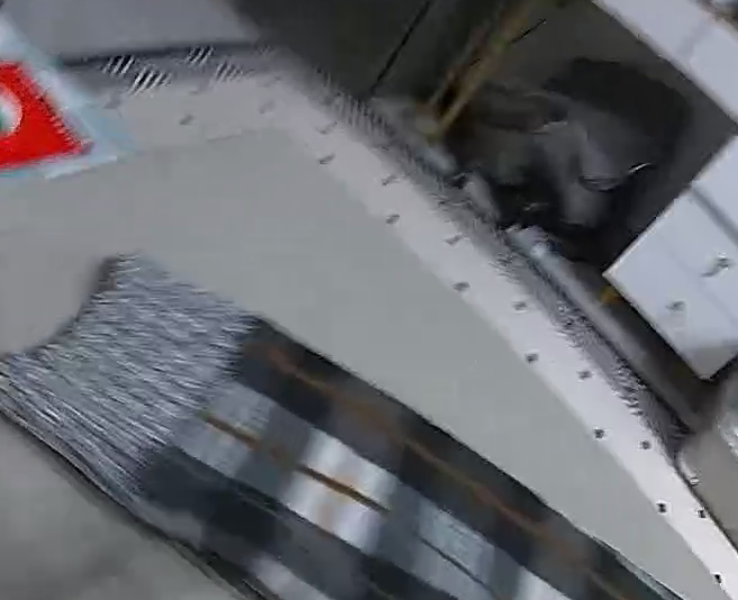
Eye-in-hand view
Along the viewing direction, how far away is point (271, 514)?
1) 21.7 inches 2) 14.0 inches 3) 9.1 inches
3
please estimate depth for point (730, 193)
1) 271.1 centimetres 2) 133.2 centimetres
2
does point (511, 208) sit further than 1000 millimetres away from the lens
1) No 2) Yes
2
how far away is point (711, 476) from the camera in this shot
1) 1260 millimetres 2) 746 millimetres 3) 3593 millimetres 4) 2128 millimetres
1
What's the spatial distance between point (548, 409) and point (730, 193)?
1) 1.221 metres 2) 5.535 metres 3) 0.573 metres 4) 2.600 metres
1
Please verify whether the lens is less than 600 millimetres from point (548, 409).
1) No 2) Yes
2
